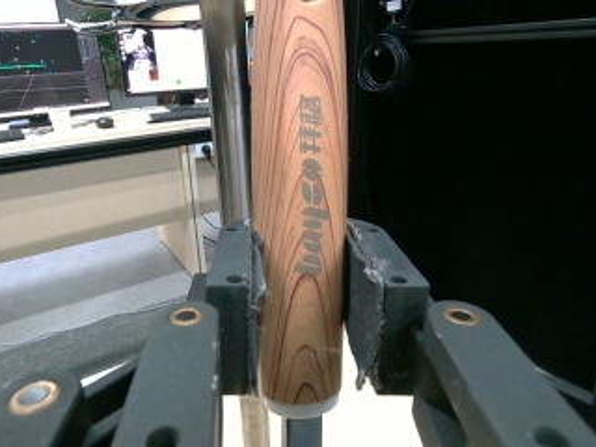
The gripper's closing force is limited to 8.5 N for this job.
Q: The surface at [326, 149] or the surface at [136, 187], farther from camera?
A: surface at [136, 187]
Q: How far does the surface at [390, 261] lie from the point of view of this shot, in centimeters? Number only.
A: 8.8
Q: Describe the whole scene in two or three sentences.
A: A dark two-jawed gripper is holding a brown, wood-grained handle with printed lettering on it. Behind it on the left is a desk with computer screens, and a metal pole stands nearby. The right side of the background is mostly black.
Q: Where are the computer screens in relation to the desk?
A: The computer screens are on the desk.
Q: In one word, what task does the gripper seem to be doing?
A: Holding
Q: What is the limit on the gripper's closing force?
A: The closing force is limited to 8.5 N.
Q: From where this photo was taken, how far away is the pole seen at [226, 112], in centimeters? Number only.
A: 17.3
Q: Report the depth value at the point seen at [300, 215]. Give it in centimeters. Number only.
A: 9.5
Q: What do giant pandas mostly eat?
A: Bamboo
